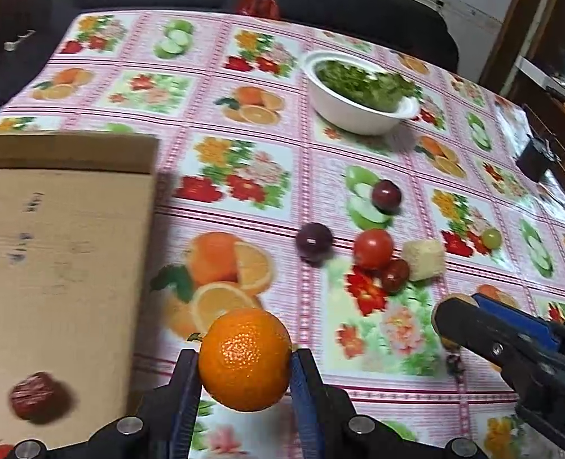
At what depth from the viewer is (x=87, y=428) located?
0.447ft

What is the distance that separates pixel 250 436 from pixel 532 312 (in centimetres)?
29.5

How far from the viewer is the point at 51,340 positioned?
16.1 centimetres

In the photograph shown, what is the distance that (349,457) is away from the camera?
66 mm

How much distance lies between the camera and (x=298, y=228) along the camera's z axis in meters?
0.275

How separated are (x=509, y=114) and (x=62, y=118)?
0.755m

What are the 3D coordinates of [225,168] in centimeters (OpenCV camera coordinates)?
(-4.9, -5.4, 30.1)

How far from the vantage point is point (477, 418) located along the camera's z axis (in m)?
0.193

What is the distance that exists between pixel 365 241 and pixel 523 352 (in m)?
0.153

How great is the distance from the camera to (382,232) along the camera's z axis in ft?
0.825

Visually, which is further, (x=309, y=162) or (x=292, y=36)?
(x=292, y=36)

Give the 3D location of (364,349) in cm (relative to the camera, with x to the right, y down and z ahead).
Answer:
(5.5, 7.7, 21.5)

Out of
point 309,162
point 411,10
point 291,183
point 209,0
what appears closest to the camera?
point 291,183

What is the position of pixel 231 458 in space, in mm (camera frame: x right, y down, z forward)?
(-24, 118, 151)

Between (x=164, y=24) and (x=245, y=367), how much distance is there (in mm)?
497

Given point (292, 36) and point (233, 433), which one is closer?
point (233, 433)

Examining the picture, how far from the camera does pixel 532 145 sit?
0.457 m

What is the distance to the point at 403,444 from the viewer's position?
6.7 centimetres

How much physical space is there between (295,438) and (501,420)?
0.544 feet

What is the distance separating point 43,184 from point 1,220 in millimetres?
49

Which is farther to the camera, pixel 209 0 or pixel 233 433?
pixel 209 0

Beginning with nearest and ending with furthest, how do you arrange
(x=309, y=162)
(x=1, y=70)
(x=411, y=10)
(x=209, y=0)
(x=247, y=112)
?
1. (x=309, y=162)
2. (x=247, y=112)
3. (x=1, y=70)
4. (x=209, y=0)
5. (x=411, y=10)

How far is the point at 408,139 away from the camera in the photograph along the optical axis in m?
0.422
